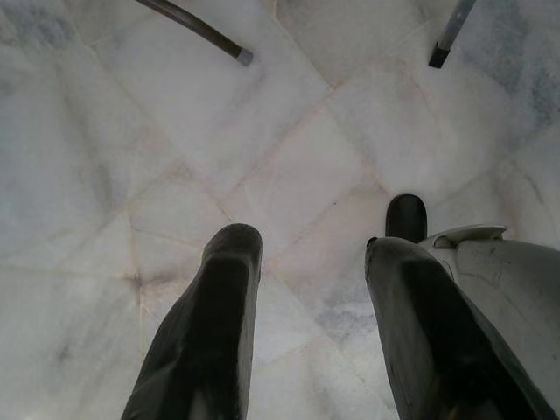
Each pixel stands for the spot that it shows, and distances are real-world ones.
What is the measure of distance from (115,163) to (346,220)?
451mm

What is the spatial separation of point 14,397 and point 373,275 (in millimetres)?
937

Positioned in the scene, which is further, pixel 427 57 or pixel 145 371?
pixel 427 57

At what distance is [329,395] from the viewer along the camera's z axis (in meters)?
0.676

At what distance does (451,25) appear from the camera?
56.2cm

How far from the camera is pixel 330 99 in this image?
635 mm

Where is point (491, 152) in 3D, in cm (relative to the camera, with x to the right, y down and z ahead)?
(36.7, -10.5, 62.1)

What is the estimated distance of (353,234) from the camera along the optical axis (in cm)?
64.7

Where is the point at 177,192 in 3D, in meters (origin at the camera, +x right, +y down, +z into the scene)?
(-0.198, -0.039, 0.674)

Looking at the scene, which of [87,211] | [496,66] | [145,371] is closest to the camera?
[145,371]

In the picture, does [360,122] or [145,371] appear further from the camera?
[360,122]

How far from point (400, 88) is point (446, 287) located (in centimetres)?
62.6

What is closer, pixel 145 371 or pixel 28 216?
pixel 145 371

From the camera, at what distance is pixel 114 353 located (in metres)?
0.713

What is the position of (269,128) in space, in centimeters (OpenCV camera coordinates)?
(-2.4, -15.3, 64.8)

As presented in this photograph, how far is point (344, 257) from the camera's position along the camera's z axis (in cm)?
65.2

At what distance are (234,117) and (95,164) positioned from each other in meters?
0.285

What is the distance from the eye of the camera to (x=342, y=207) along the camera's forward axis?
646 mm

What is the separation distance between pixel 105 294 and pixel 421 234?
61.0cm

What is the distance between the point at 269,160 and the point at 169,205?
20.8cm

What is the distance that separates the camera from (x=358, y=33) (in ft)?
2.044

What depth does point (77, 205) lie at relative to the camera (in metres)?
0.695

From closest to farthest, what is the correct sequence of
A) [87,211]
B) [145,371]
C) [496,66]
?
[145,371]
[496,66]
[87,211]
